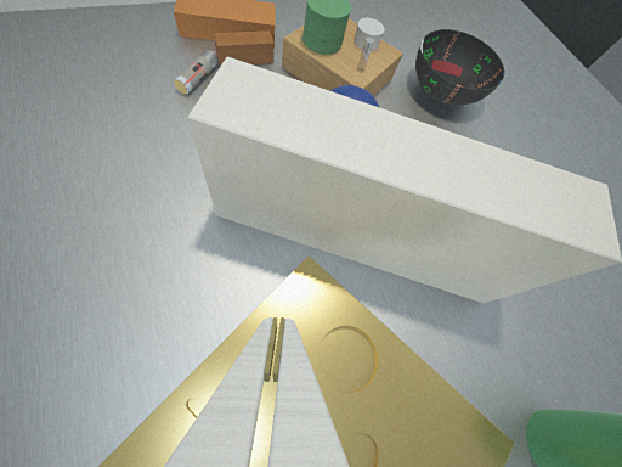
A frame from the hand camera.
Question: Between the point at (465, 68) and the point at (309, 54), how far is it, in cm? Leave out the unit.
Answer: 19

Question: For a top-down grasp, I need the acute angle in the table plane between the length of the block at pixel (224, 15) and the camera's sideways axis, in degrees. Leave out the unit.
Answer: 2

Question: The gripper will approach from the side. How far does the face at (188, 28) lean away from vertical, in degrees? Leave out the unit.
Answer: 0

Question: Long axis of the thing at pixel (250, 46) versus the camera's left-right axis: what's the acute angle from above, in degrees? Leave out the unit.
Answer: 17

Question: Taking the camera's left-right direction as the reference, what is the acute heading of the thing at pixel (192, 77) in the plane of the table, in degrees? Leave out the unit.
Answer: 65

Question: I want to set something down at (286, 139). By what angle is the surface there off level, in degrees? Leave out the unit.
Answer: 0

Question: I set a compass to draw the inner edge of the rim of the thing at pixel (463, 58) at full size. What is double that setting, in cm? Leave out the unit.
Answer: 9

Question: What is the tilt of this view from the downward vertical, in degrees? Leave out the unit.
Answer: 26

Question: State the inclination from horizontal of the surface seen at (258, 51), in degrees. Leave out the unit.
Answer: 90

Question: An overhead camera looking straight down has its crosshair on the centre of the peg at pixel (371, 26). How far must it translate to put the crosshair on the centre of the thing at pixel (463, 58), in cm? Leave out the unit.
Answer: 10

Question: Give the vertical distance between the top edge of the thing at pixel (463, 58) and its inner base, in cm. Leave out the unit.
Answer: 3

